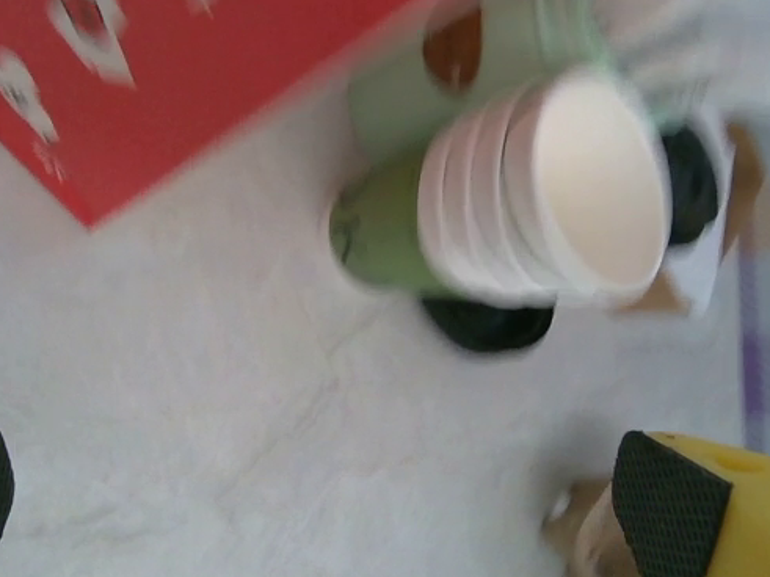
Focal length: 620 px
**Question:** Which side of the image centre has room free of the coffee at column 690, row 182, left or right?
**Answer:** Left

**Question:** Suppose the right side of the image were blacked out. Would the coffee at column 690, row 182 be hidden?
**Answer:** Yes

